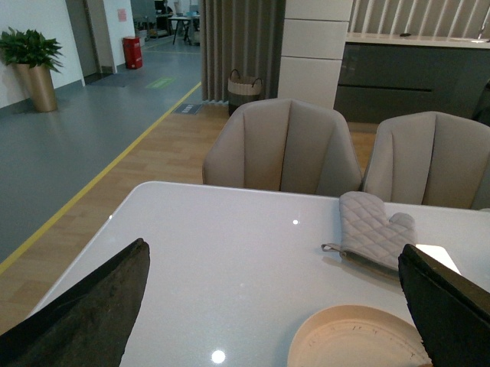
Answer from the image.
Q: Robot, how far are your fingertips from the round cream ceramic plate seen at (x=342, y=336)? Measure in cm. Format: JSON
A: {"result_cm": 40.3}
